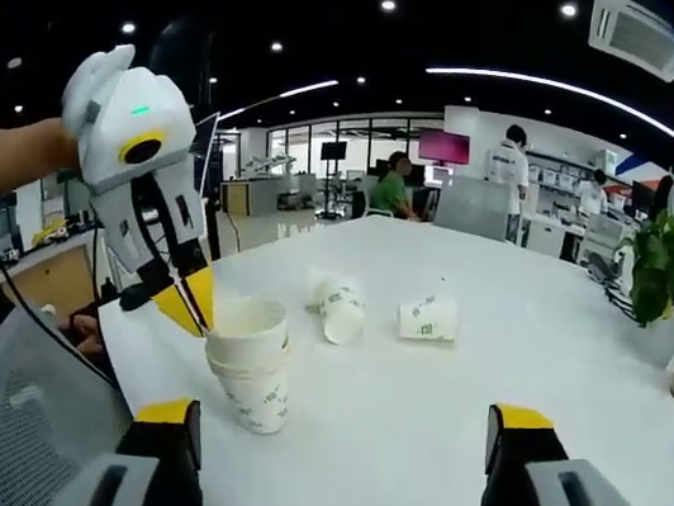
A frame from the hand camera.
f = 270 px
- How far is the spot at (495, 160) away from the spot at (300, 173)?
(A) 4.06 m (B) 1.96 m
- A
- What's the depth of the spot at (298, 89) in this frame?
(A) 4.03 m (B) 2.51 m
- A
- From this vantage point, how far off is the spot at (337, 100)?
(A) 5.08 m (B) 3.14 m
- A
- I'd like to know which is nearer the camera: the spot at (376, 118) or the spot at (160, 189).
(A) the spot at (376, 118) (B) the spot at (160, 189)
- B
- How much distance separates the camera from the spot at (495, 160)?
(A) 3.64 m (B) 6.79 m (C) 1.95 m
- C
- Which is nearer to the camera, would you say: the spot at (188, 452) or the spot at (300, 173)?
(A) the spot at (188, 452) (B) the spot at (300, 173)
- A
